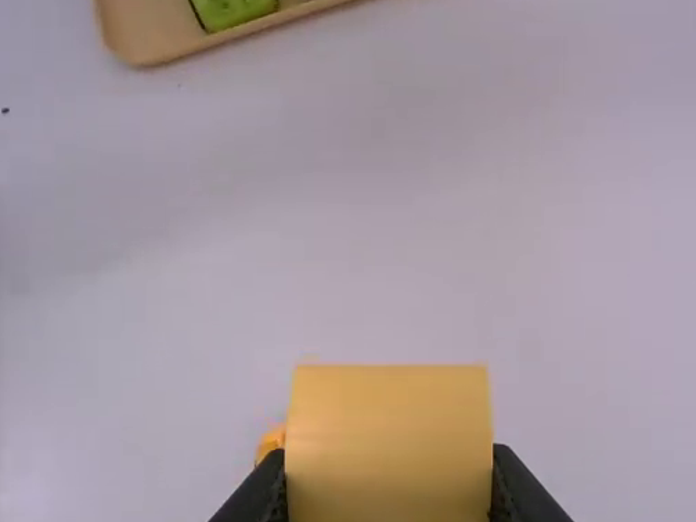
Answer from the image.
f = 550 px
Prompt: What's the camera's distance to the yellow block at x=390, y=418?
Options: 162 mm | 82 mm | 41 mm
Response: 82 mm

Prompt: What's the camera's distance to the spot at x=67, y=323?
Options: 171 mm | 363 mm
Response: 363 mm

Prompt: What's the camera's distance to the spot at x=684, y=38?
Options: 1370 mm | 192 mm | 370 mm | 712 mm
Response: 370 mm

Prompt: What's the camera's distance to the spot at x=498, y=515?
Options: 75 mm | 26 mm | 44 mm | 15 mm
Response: 75 mm

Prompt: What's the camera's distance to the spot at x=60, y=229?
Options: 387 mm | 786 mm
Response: 387 mm

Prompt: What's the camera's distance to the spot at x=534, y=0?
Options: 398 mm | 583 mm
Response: 398 mm

